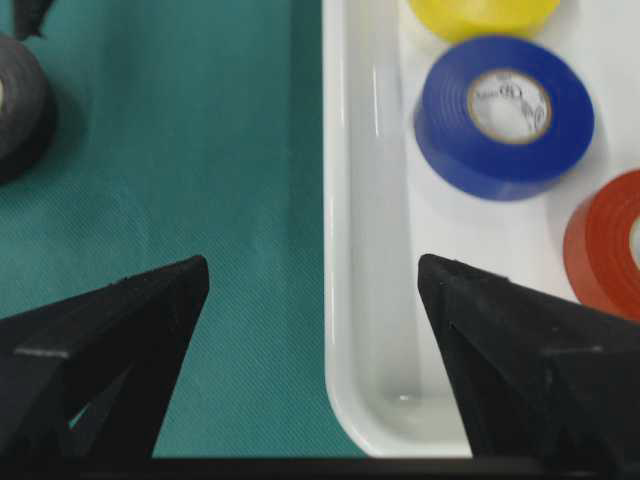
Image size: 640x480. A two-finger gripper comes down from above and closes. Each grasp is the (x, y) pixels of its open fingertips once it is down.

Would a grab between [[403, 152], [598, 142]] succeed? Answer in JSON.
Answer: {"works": true}

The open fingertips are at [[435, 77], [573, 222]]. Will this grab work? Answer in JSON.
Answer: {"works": false, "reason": "finger_hits_object"}

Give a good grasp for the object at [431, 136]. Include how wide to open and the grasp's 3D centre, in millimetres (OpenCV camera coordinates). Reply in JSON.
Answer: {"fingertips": [[398, 101], [593, 155]], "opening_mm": 89, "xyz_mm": [80, -53, 288]}

